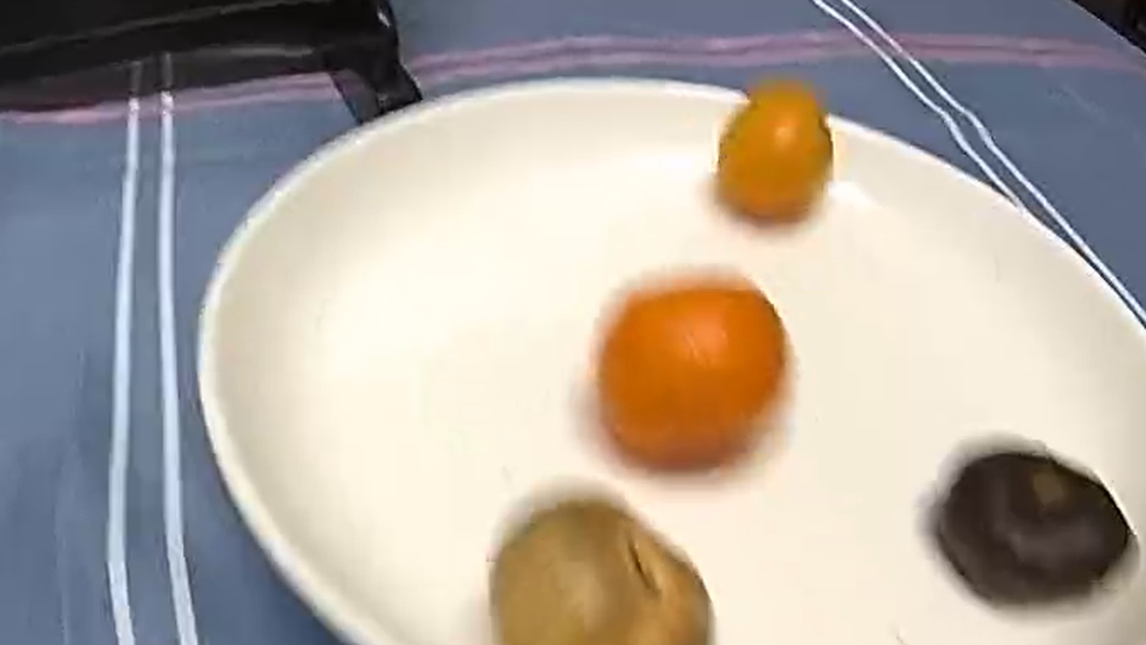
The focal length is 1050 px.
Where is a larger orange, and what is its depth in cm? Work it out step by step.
Location: (690, 370)
Edge pixels: (692, 279), (692, 472)
Apparent span = 472 − 279 = 193 px
Actual span ≈ 4.3 cm
Depth = focal length × actual span ÷ apparent span = 1050 × 4.3 ÷ 193 = 23.4 cm
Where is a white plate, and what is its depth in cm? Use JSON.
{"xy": [308, 319], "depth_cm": 26.5}
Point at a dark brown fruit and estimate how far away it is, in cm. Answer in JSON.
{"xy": [1033, 523], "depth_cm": 21.1}
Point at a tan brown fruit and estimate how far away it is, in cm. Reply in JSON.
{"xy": [600, 613], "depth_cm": 18.2}
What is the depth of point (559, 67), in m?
0.390
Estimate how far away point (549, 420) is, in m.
0.259
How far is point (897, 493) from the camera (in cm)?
24.6
